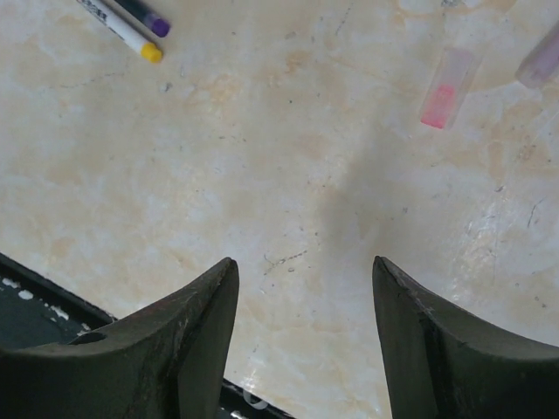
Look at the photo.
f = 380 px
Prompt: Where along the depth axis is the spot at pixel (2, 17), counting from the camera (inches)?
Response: ~10.8 inches

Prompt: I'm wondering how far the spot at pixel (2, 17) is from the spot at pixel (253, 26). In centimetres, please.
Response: ~18.2 centimetres

